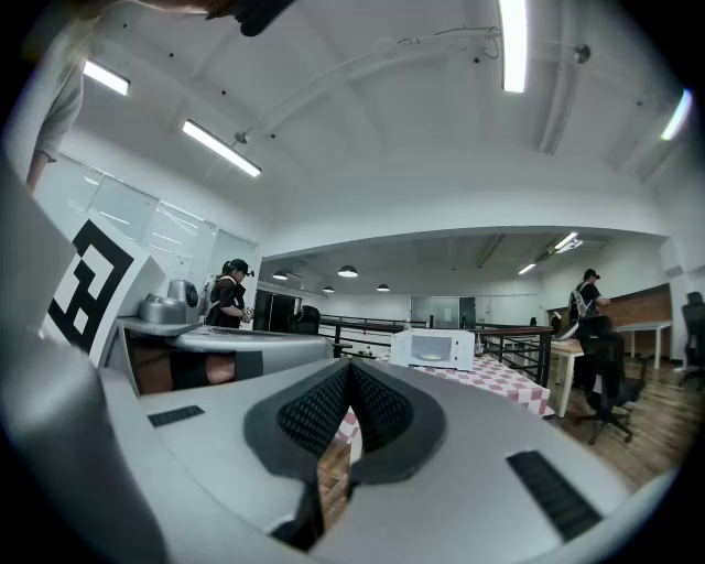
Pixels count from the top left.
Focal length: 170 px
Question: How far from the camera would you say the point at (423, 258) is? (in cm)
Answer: The depth is 574.4 centimetres.

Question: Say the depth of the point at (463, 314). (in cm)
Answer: I'd say 514.1 centimetres.

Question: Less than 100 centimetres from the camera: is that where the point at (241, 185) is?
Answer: No.

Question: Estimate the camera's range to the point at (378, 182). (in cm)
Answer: It's roughly 243.2 centimetres from the lens.

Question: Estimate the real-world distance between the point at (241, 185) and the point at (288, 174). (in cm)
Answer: Just about 101.9 centimetres.

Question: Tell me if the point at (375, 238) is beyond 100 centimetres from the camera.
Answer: Yes.

